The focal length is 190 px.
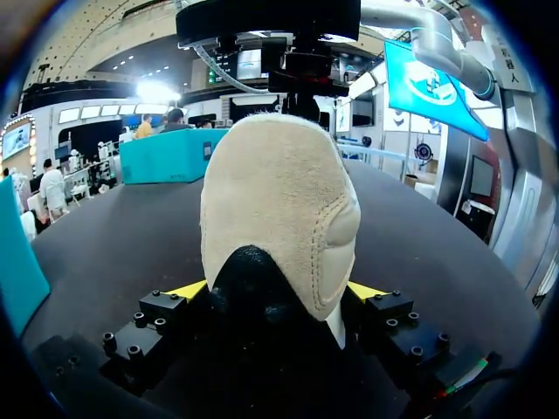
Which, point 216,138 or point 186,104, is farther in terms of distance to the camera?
point 186,104

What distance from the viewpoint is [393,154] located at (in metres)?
1.983

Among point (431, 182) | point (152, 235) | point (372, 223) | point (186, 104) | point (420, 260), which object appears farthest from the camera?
point (186, 104)

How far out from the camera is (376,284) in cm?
14.2

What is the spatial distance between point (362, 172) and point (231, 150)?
666 millimetres

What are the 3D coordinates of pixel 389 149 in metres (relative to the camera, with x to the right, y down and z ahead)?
(2.833, -1.636, 3.875)

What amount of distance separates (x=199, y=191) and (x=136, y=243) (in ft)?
0.672

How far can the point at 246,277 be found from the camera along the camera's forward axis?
0.182 feet

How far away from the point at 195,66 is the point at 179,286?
768.1 cm

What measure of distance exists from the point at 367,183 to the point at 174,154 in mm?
526

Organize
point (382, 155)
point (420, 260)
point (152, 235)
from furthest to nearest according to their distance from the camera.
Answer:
point (382, 155) > point (152, 235) > point (420, 260)

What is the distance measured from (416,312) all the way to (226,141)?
0.177 m

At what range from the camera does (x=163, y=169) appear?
1.396 ft

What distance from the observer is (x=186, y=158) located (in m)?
0.409

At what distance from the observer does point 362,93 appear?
445.6 cm

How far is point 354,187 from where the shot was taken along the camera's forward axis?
1.402ft

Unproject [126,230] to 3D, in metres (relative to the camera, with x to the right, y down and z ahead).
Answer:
(-0.227, 0.025, 0.208)

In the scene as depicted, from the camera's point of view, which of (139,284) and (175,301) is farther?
(139,284)

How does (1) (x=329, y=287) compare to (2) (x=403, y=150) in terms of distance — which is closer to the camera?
(1) (x=329, y=287)

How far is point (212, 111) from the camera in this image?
5612mm

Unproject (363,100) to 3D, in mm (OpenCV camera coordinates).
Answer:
(2675, -3517, 4493)

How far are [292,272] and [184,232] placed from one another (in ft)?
0.654

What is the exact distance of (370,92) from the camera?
13.912 ft
